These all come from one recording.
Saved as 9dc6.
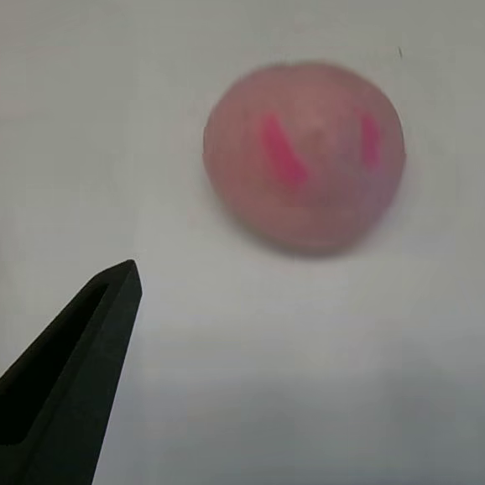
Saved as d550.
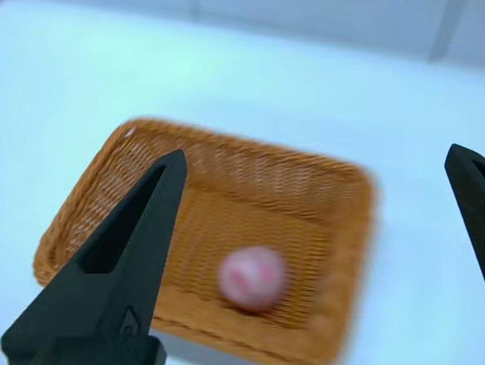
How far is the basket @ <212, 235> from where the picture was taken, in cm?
40.5cm
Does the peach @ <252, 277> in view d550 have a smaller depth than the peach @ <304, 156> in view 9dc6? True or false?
false
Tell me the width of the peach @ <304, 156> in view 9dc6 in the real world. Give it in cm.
6.7cm
